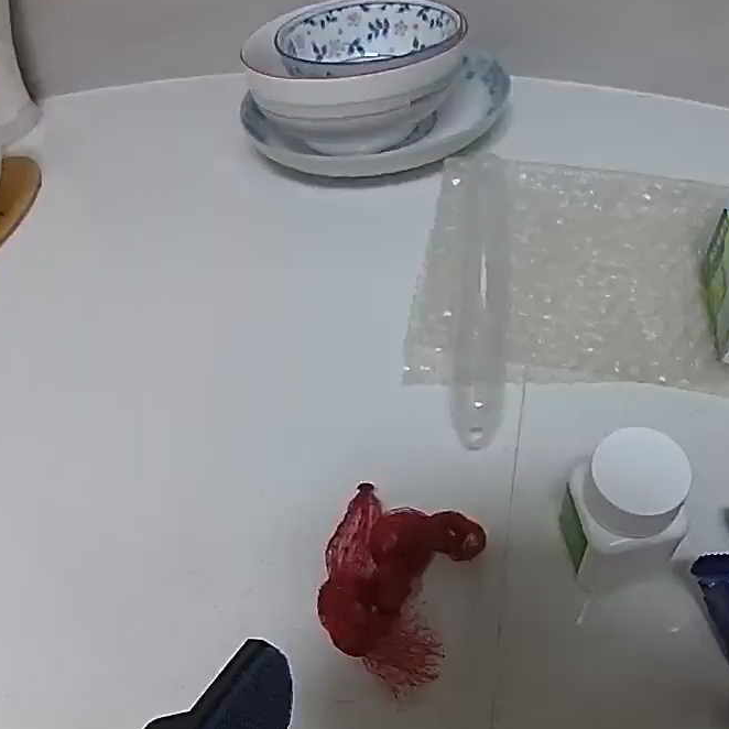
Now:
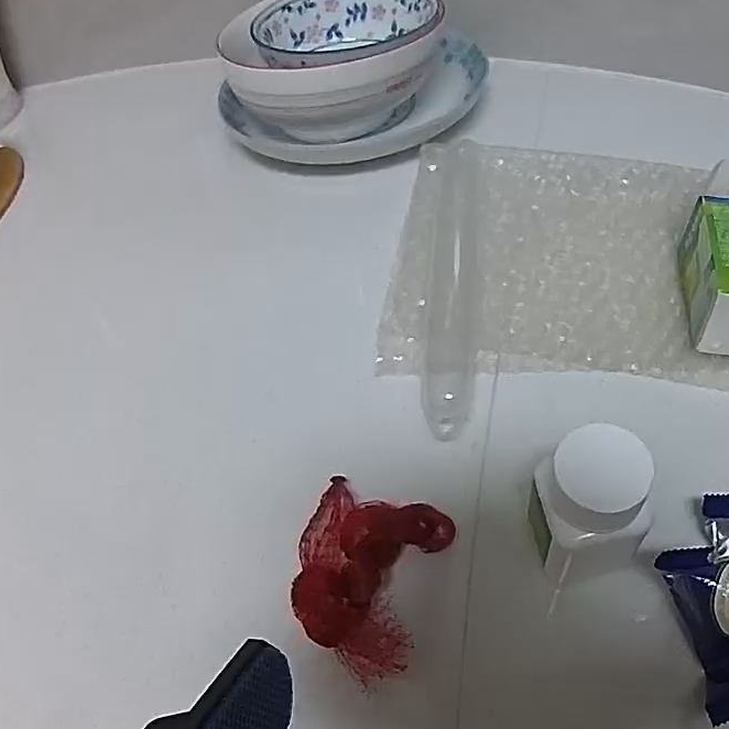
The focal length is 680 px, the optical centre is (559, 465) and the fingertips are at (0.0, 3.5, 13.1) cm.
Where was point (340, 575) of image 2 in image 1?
[368, 582]
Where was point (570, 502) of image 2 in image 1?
[608, 505]
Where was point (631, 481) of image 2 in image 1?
[668, 484]
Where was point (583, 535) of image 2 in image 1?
[618, 541]
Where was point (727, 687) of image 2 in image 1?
out of view
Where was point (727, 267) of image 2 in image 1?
out of view
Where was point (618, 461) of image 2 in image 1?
[655, 465]
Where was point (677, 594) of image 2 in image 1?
[712, 601]
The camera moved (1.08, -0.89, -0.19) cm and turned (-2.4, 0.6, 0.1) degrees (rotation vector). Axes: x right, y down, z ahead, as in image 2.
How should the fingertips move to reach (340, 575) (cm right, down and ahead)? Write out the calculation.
Match in image 1: (368, 582)
Lens distortion: too large to triangulate
Estimated depth ~ 25.9 cm
Right of the camera ~ -8.7 cm
Down from the camera ~ 4.4 cm
Offset = (right, down, depth) - fingertips = (-8.7, 4.4, 25.9) - (0.0, 3.5, 13.1) = (-8.7, 0.9, 12.8) cm
Would the fingertips close on that exact spot? no
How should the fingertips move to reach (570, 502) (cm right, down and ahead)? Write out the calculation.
Match in image 1: (608, 505)
Lens distortion: small
With the camera's turn undone = (608, 505) rotated by (2.4, -0.6, -0.1) degrees = (601, 476)
Shift in x = 601 - 570 = 31 px
Pixels from centre = 601 - 559 = 42 px
Depth = (focal length * move right - pixels from centre * move ahead) / shift = (680 * 1.08 - 42 * (-0.19)) / 31 = (734.4 - (-7.98)) / 31 = 742.38 / 31 = 23.9 cm
Right of the camera = (x - centre x) * depth / focal length = (570 - 559) * 23.9 / 680 = 0.4 cm
Down from the camera = (y - centre y) * depth / focal length = (502 - 465) * 23.9 / 680 = 1.3 cm
Offset = (right, down, depth) - fingertips = (0.4, 1.3, 23.9) - (0.0, 3.5, 13.1) = (0.4, -2.2, 10.8) cm
Would the fingertips close on that exact spot? no
